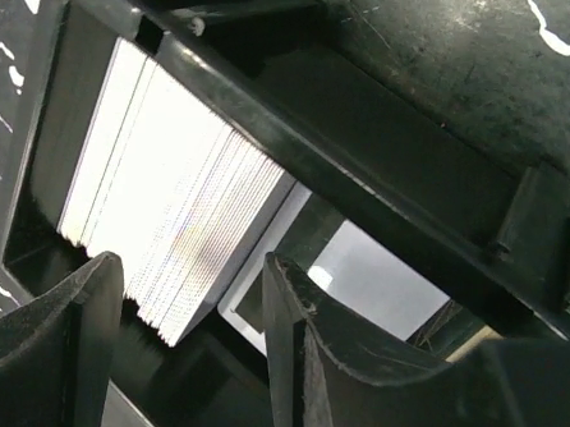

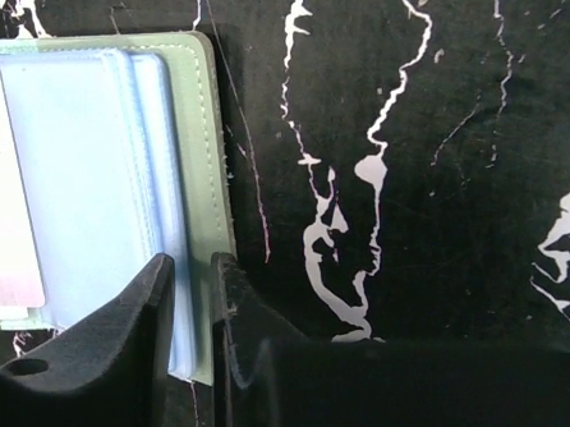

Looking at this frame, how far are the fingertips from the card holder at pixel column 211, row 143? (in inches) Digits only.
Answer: 1.3
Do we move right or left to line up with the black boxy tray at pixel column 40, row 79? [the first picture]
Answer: left
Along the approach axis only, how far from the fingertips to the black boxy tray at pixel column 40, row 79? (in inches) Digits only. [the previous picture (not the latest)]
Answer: 1.5
